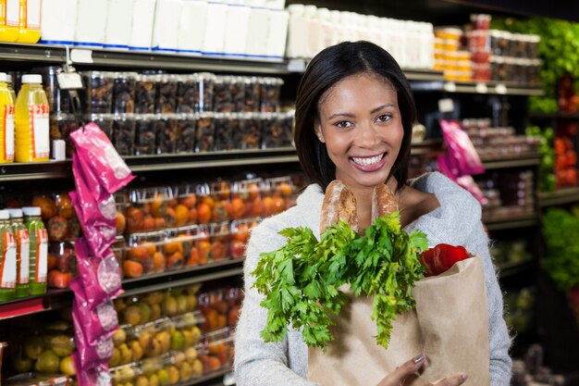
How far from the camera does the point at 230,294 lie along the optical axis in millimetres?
4398

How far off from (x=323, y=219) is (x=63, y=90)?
199 centimetres

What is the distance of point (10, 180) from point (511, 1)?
2447mm

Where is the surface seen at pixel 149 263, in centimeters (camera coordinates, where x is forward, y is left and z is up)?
(378, 62, -31)

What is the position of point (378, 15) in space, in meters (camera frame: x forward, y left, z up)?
(5.80, -0.61, 1.22)

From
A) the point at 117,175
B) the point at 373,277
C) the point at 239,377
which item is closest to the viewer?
the point at 373,277

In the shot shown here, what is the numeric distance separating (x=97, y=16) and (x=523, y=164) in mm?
4050

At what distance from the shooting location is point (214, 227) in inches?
164

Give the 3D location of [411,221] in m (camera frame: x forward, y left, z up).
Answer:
(2.08, -0.30, -0.07)

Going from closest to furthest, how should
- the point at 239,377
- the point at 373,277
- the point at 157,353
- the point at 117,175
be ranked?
1. the point at 373,277
2. the point at 239,377
3. the point at 117,175
4. the point at 157,353

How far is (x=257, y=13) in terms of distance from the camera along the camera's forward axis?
410cm

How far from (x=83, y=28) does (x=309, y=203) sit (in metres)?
1.61

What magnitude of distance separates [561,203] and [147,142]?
4611mm

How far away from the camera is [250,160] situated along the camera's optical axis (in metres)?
4.21

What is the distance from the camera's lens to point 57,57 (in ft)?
10.4

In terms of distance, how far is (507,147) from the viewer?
6.34m

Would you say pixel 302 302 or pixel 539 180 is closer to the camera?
pixel 302 302

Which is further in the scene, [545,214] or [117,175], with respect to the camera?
[545,214]

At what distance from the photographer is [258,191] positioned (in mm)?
4410

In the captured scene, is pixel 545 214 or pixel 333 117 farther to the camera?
pixel 545 214

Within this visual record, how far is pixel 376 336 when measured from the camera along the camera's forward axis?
1.45 meters

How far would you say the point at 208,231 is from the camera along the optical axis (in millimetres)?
4129

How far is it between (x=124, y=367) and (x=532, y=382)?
10.6ft
